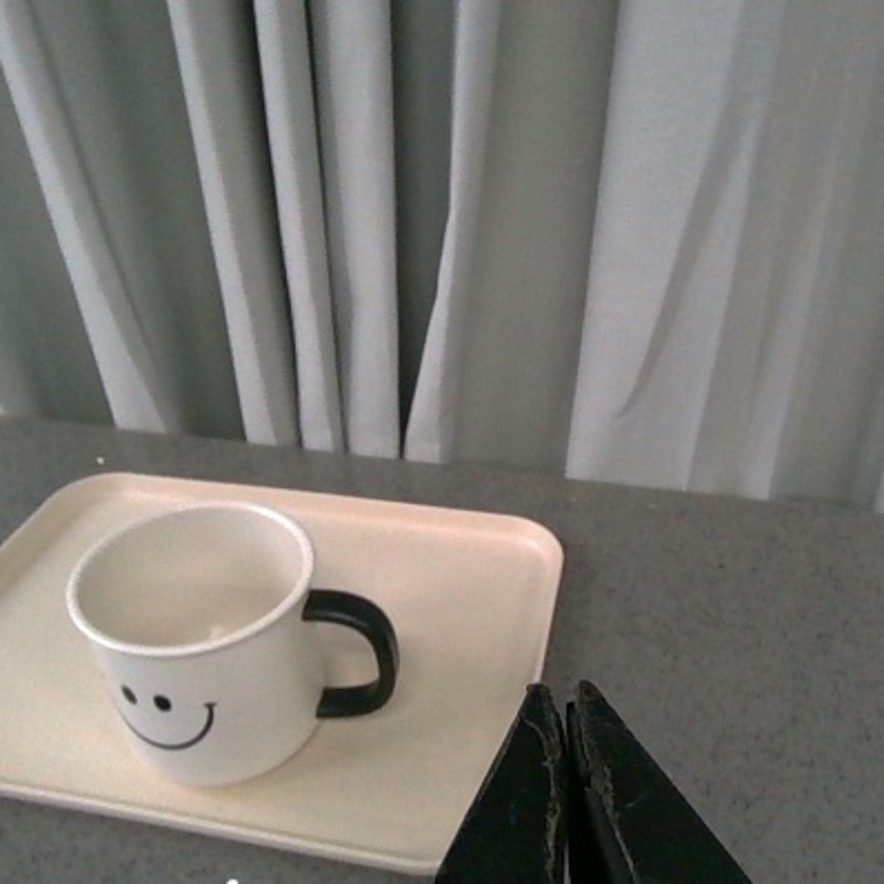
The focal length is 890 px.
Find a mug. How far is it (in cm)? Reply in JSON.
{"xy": [196, 600], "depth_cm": 39.8}
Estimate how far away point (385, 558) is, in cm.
49.8
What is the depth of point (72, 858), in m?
0.34
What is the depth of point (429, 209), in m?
0.48
